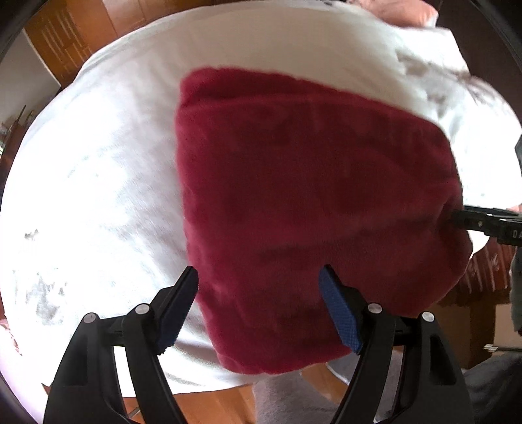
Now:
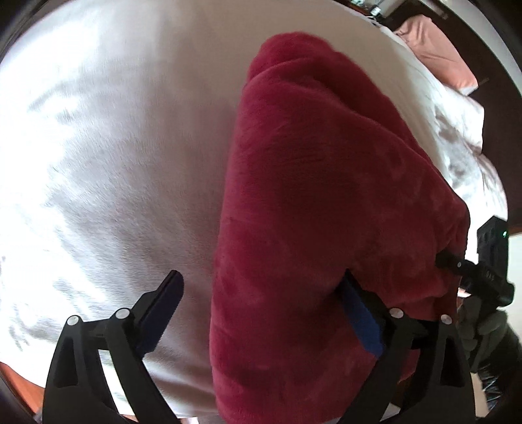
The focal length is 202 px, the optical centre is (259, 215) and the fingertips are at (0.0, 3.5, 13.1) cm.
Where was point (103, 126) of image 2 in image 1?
[121, 173]
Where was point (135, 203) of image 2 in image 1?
[149, 210]
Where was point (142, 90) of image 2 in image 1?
[138, 144]
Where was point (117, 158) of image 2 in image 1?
[134, 189]
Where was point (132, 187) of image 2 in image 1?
[146, 202]
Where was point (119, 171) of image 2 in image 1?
[137, 196]
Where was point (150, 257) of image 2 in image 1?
[163, 241]
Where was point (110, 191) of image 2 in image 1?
[134, 209]
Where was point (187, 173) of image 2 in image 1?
[174, 183]
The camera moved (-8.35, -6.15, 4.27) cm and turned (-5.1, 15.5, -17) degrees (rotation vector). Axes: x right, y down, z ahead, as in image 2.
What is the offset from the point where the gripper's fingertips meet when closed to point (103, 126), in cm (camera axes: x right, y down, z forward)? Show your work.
Same point in image 1: (121, 173)
Lens distortion: large, but it mostly cancels out here
Without the rotation = (121, 173) rotated by (5.1, -15.5, 17) degrees = (43, 79)
Disparity in x = 43 - 103 = -60 px
Pixels from centre = 43 - 259 = -216 px
Depth = (focal length * move right - pixels from centre * move ahead) / disparity = (202 * (-8.35) - (-216) * 4.27) / (-60) = (-1686.7 - (-922.32)) / (-60) = -764.38 / (-60) = 12.7 cm
Right of the camera ≈ -13.9 cm
Down from the camera ≈ -7.9 cm
From the fingertips = (right, down, depth) - fingertips = (-13.9, -7.9, 12.7) - (0.0, 3.5, 13.1) = (-13.9, -11.4, -0.4) cm
Between the fingers? no
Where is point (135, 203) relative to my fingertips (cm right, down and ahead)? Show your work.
Same point in image 1: (149, 210)
Lens distortion: too large to triangulate
Depth by eye ≈ 13.4 cm
Right of the camera ≈ -9.4 cm
Down from the camera ≈ -0.9 cm
From the fingertips = (right, down, depth) - fingertips = (-9.4, -0.9, 13.4) - (0.0, 3.5, 13.1) = (-9.4, -4.4, 0.3) cm
Between the fingers? no
